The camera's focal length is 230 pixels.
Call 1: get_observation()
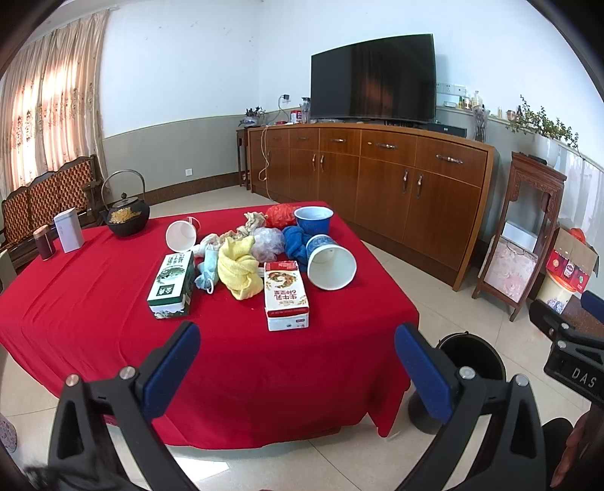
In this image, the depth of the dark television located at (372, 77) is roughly 1236 millimeters.
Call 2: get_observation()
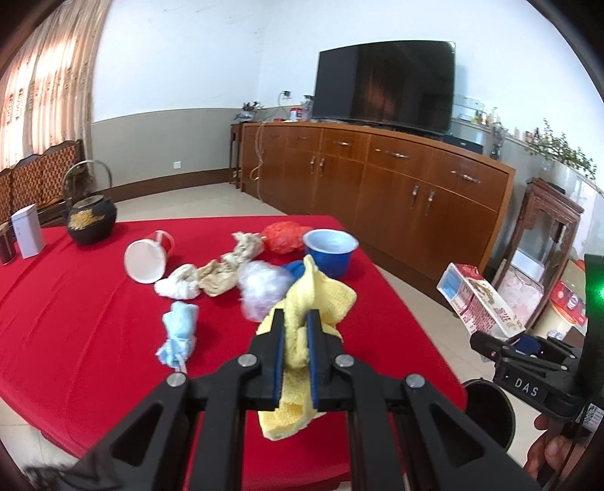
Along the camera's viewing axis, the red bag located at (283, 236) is 399 millimeters out.
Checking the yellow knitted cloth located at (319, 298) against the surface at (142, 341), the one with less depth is the yellow knitted cloth located at (319, 298).
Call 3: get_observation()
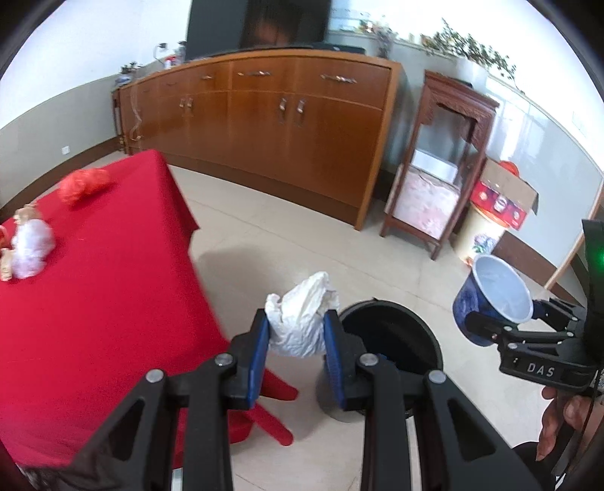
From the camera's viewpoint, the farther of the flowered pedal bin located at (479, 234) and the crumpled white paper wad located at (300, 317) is the flowered pedal bin.
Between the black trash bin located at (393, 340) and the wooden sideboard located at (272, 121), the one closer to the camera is the black trash bin.
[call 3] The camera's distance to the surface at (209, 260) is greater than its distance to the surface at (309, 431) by 399 millimeters.
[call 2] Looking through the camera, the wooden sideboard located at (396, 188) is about 1100 millimeters away.
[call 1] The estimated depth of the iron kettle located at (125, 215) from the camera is 526 millimeters.
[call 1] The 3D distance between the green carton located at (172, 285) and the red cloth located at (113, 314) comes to 139 millimeters.
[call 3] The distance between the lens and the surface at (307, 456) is 394 millimeters.
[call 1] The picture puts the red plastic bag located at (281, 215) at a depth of 531 millimeters.
